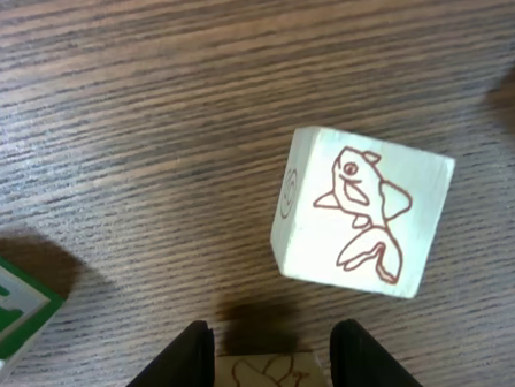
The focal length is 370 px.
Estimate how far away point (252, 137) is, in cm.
9.9
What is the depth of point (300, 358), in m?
0.097
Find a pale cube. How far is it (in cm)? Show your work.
Location: (364, 184)
Edge pixels: (342, 285), (376, 140)
Size in pixels = √((376 − 342)² + (285 − 140)²) = 149 px
Real size ≈ 3.0 cm
Distance = focal length × real size ÷ size in pixels = 370 × 3.0 ÷ 149 = 7.4 cm
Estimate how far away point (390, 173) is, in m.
0.073
